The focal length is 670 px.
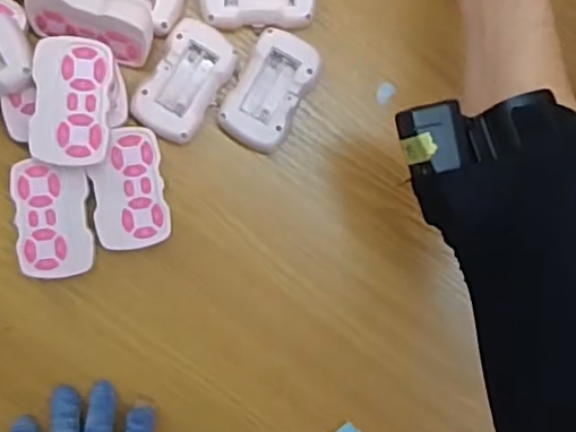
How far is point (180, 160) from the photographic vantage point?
1.675ft

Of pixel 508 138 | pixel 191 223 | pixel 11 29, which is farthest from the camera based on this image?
pixel 191 223

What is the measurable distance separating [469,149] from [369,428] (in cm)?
26.1

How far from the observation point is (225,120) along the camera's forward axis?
496 mm

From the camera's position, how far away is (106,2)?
45.4cm

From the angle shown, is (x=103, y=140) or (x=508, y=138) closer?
(x=508, y=138)

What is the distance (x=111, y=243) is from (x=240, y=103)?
0.141 metres

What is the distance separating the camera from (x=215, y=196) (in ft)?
1.677

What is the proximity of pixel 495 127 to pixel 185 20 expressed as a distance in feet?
0.793

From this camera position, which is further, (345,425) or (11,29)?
(345,425)

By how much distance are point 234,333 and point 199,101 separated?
0.179m

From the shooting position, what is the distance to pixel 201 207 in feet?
1.677

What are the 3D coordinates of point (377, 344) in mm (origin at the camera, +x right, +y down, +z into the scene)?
(71, 103, 539)

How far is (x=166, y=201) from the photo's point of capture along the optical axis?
0.496 metres

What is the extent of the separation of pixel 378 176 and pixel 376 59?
93 mm

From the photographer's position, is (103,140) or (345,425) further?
(345,425)

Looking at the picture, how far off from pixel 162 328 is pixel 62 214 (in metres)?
0.116

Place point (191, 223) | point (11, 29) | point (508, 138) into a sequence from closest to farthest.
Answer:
point (508, 138) → point (11, 29) → point (191, 223)

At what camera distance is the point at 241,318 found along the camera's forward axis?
0.516 meters

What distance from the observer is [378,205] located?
0.523 m

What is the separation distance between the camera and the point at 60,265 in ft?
1.596

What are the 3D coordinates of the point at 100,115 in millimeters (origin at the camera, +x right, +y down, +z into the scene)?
(-132, -70, 463)

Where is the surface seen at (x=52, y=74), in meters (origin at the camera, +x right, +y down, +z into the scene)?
(-0.164, -0.099, 0.458)
